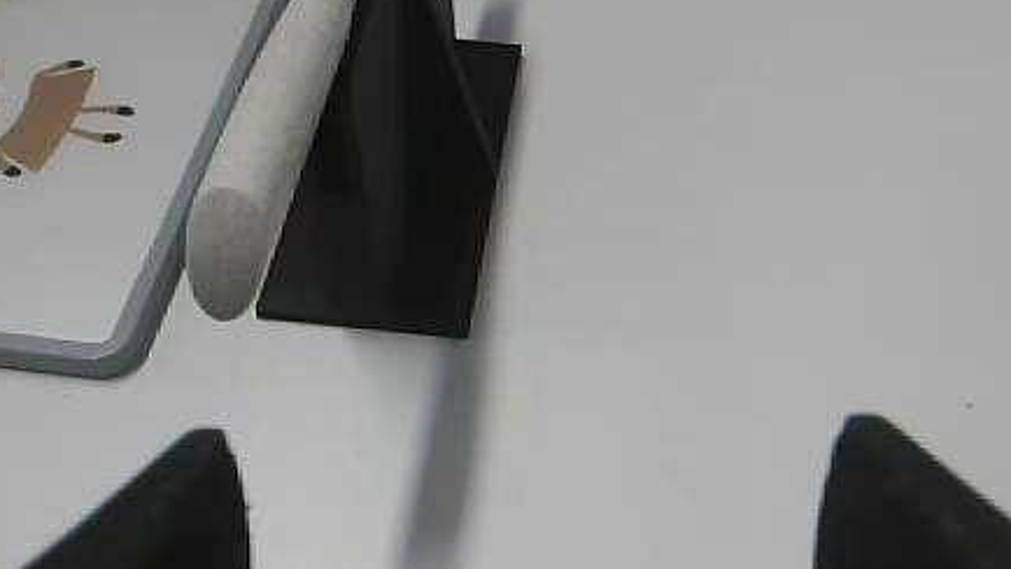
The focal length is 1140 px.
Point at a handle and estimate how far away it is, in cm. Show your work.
Pixel: (238, 208)
Opposite edges: (237, 104), (314, 131)
Apparent size = √((314 − 237)² + (131 − 104)²) = 82 px
Real size ≈ 1.9 cm
Depth = focal length × real size / apparent size = 1140 × 1.9 / 82 = 26.4 cm
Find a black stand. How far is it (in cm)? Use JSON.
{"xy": [378, 250], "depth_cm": 38.1}
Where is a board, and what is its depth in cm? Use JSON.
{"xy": [47, 115], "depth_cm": 46.2}
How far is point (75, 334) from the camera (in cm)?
39.9
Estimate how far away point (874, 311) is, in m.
0.419
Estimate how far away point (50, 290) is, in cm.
41.0
